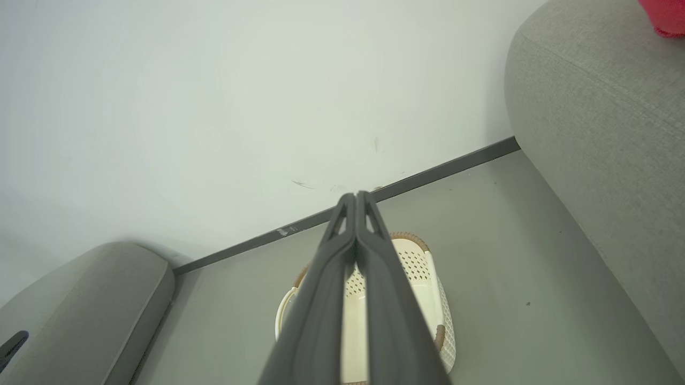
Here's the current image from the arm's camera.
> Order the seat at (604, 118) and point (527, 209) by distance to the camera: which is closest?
the seat at (604, 118)
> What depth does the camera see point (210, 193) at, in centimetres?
79.9 cm or so.
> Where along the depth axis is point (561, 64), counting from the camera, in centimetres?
Its depth is about 28.6 cm.
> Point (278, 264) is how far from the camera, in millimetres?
Close to 818 mm.
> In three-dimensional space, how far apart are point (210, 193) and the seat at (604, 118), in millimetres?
Roughly 859 mm.
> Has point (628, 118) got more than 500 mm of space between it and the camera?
No
